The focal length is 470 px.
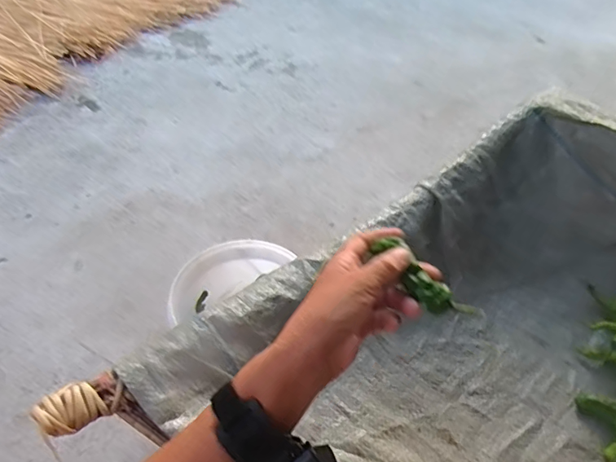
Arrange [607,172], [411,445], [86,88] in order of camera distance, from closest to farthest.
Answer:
[411,445]
[607,172]
[86,88]

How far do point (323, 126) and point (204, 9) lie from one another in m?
0.91

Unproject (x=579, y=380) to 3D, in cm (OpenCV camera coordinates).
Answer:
(29.5, 16.2, 50.4)

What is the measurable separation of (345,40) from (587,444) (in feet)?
6.00

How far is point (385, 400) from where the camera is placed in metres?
0.48

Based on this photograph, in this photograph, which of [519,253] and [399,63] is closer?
[519,253]

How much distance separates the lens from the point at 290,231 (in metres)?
1.34

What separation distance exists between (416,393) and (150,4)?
2.04 metres

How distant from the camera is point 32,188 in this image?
4.235ft

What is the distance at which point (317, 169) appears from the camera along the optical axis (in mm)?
1465

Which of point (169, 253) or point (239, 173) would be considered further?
point (239, 173)

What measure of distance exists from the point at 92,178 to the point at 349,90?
924mm

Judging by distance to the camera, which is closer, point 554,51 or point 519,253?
point 519,253

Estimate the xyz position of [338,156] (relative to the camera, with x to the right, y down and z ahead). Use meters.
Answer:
(0.097, -0.237, 1.517)

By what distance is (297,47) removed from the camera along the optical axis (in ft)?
6.32

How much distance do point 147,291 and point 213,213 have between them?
0.895ft

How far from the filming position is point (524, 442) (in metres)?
0.46

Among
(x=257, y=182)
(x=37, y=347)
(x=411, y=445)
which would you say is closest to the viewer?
(x=411, y=445)

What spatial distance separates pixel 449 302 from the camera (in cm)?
38.1

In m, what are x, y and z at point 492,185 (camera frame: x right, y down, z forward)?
(0.228, -0.056, 0.586)

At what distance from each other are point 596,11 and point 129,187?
7.208 ft

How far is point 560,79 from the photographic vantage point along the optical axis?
1870mm

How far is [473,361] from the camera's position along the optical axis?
1.700 ft
